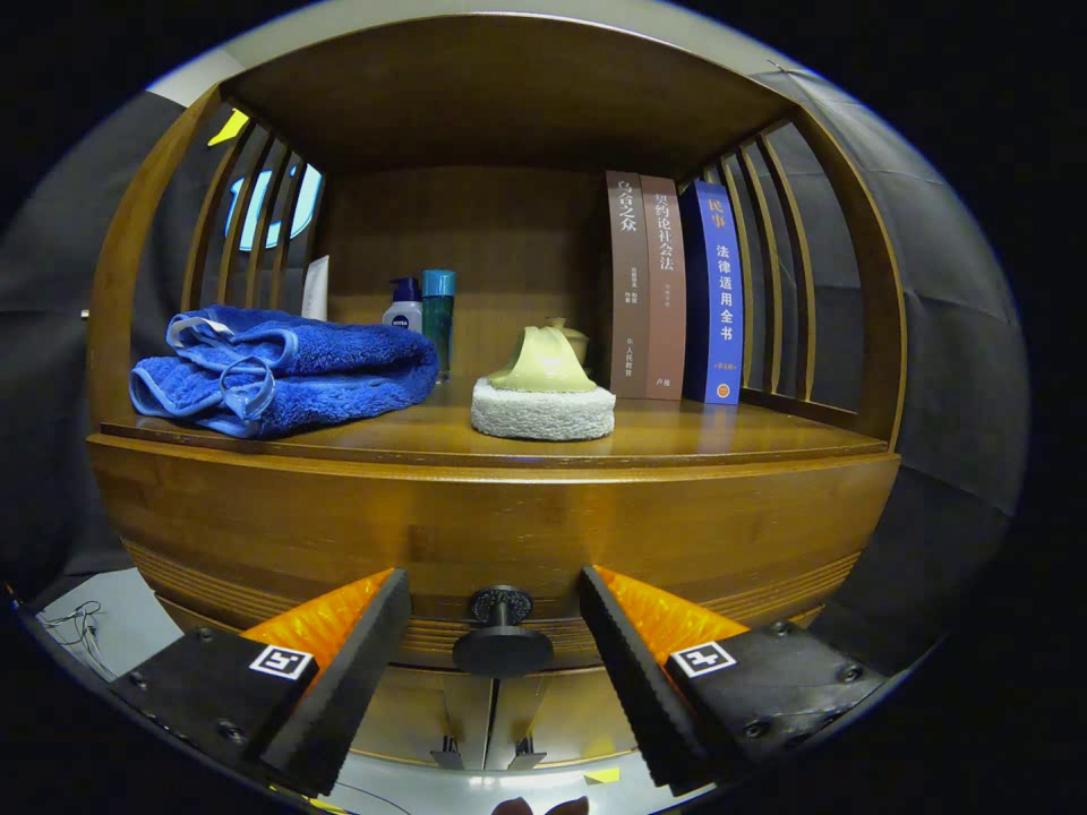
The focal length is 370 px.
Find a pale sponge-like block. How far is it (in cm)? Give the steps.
Pixel: (516, 414)
Opposite edges: (471, 405), (613, 417)
Size in the image = sqrt((613 - 471)**2 + (417 - 405)**2) = 143 px
Physical size ~ 6.8 cm
Depth = focal length * physical size / size in the image = 370 * 6.8 / 143 = 17.6 cm
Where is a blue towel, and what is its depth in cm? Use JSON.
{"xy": [270, 375], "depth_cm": 13.2}
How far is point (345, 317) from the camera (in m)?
0.457
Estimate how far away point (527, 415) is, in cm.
16.3
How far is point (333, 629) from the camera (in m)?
0.088
